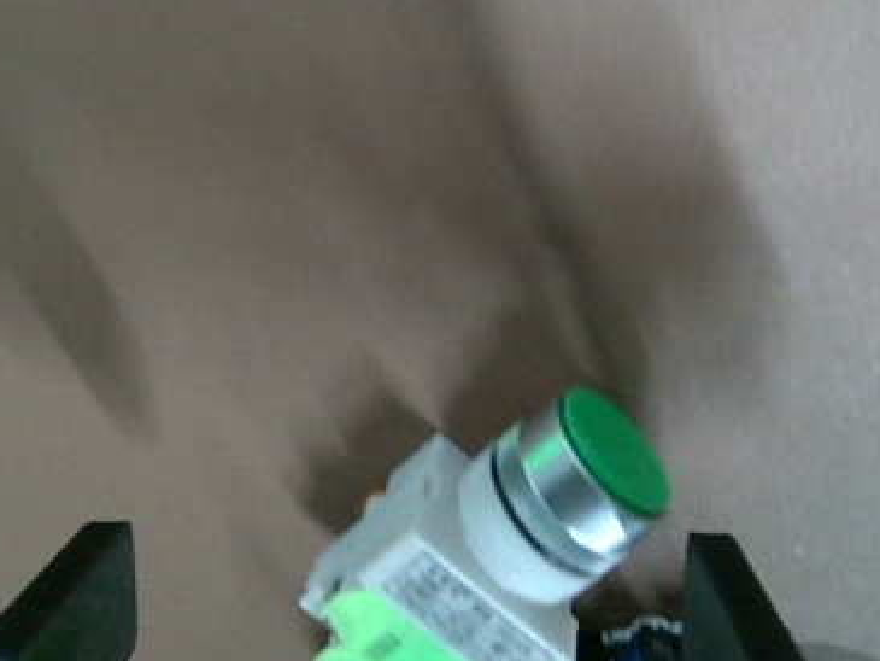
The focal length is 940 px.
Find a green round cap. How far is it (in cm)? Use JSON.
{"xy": [620, 459], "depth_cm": 14.9}
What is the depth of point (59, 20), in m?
0.151
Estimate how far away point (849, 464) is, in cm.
16.2
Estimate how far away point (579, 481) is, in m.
0.143
